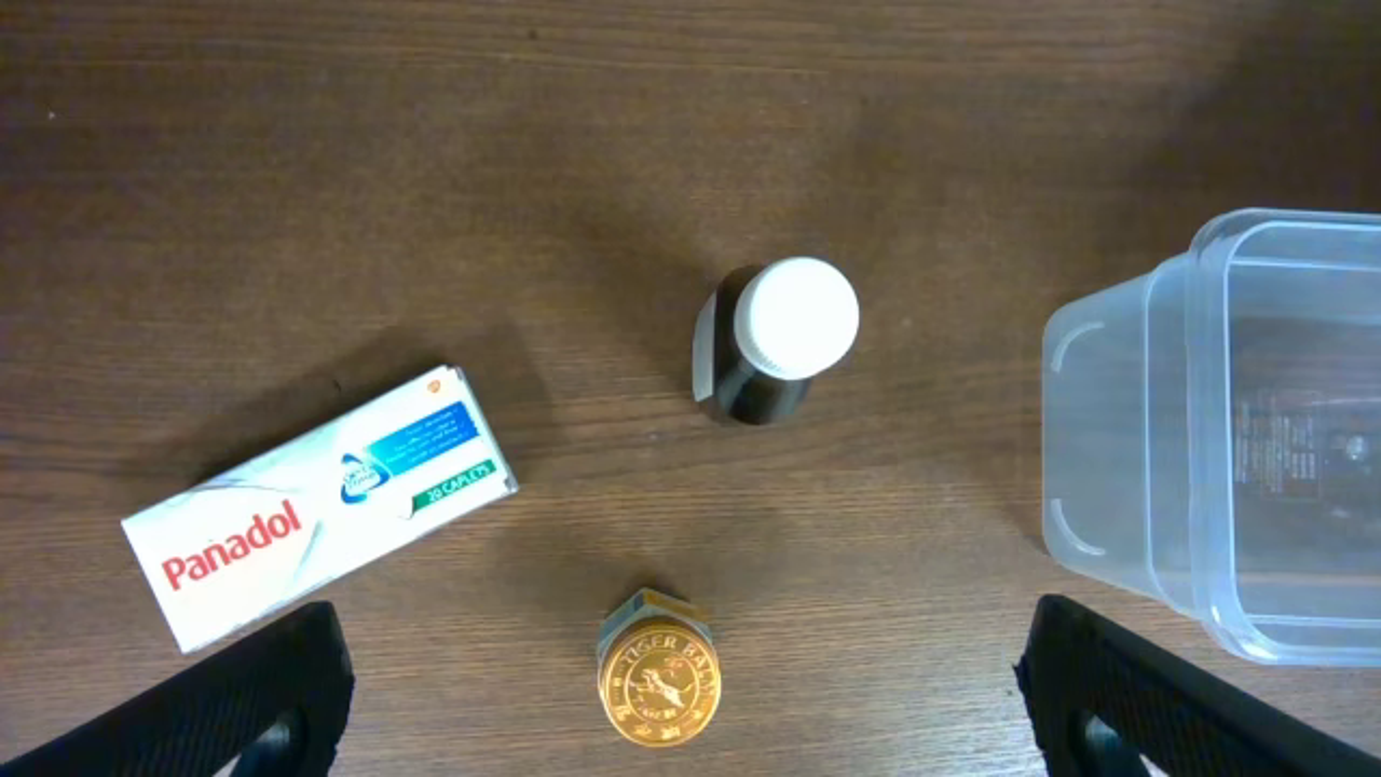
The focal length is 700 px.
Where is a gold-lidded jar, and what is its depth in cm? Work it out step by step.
Location: (659, 661)
Edge pixels: (598, 668), (719, 668)
Apparent span = 719 − 598 = 121 px
Actual span ≈ 3.9 cm
Depth = focal length × actual span ÷ apparent span = 700 × 3.9 ÷ 121 = 22.6 cm
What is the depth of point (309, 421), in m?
0.27
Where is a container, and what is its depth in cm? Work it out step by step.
Location: (1211, 370)
Edge pixels: (1211, 223), (1211, 633)
Apparent span = 633 − 223 = 410 px
Actual span ≈ 12.6 cm
Depth = focal length × actual span ÷ apparent span = 700 × 12.6 ÷ 410 = 21.5 cm
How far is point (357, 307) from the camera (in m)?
0.28
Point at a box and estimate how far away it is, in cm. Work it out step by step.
Location: (391, 471)
Edge pixels: (153, 587), (487, 425)
Apparent span = √((487 − 153)² + (587 − 425)²) = 371 px
Actual span ≈ 12.3 cm
Depth = focal length × actual span ÷ apparent span = 700 × 12.3 ÷ 371 = 23.2 cm
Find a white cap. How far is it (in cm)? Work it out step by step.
Location: (799, 303)
Edge pixels: (751, 363), (840, 275)
Apparent span = √((840 − 751)² + (363 − 275)²) = 125 px
Actual span ≈ 3.2 cm
Depth = focal length × actual span ÷ apparent span = 700 × 3.2 ÷ 125 = 17.9 cm
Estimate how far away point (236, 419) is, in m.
0.27
